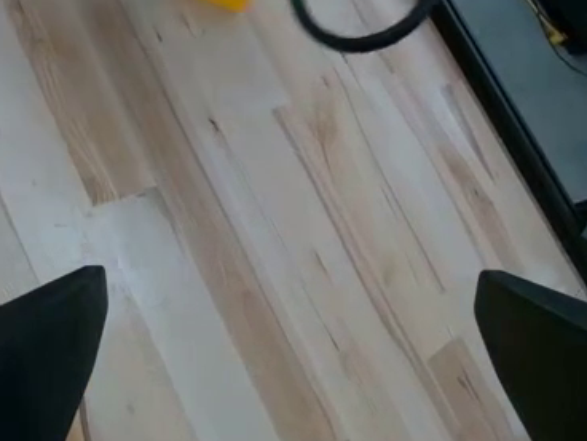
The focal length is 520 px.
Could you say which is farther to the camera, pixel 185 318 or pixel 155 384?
pixel 185 318

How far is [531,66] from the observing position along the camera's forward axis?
2.486 meters

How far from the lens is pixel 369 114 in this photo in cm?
44.8

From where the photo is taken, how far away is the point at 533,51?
2.535 m

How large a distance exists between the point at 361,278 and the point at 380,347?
4.9 centimetres

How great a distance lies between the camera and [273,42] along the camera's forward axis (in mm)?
417

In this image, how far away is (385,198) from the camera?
42.5cm

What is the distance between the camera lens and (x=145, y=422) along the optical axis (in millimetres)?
273

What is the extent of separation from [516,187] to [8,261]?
1.491 ft

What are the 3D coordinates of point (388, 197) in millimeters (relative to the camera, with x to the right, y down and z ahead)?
(75, -19, 427)

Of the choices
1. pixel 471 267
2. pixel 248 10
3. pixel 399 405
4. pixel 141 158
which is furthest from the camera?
pixel 471 267

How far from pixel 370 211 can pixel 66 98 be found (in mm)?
236

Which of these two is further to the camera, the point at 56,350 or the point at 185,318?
the point at 185,318

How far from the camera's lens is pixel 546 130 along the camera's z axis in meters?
2.355

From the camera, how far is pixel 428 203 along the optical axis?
1.480 ft

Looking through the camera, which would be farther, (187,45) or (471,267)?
(471,267)

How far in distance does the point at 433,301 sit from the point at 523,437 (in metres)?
0.125

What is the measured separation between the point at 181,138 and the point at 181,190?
3.8cm

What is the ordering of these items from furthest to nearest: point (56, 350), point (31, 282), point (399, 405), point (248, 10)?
point (248, 10), point (399, 405), point (31, 282), point (56, 350)

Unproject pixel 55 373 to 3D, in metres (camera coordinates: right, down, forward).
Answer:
(-0.039, 0.025, 0.082)

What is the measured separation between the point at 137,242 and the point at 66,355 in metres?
0.224

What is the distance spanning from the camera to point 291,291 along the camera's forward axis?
13.74 inches

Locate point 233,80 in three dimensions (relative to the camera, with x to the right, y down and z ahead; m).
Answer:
(-0.045, -0.104, 0.381)
